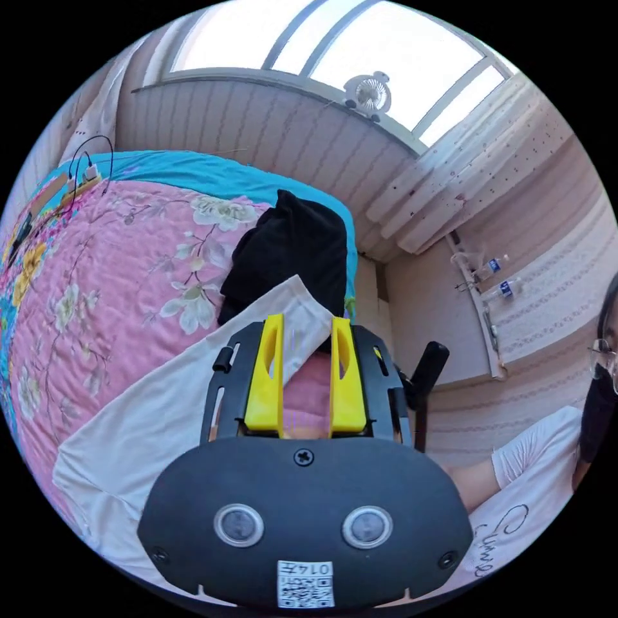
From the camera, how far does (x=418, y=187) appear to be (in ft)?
2.68

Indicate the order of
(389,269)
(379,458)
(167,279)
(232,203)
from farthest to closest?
(389,269), (232,203), (167,279), (379,458)

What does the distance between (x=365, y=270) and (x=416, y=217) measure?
2.256ft

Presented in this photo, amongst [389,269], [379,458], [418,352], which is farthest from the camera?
[389,269]

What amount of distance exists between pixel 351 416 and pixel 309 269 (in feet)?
1.05

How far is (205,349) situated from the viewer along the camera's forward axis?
0.25m

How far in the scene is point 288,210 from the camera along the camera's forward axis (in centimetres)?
36.7

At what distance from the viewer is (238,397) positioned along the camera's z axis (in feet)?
0.22

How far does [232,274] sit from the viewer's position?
291mm

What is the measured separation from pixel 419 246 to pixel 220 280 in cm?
134.9

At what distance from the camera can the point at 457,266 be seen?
886 millimetres

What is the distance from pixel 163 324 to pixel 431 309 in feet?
4.42

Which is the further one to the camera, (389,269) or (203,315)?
(389,269)

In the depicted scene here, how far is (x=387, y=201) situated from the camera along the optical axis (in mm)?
1010

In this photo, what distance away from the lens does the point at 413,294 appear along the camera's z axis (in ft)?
4.13

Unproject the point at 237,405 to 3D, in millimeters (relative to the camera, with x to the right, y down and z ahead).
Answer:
(-31, 37, 64)

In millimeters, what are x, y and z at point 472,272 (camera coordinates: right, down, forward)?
(932, -247, 786)

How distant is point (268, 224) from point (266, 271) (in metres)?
0.12

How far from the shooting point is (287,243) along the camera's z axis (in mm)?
347

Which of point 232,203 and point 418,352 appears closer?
point 232,203

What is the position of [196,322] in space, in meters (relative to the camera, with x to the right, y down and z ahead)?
(-0.193, 0.013, 0.263)

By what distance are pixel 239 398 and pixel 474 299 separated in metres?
1.16
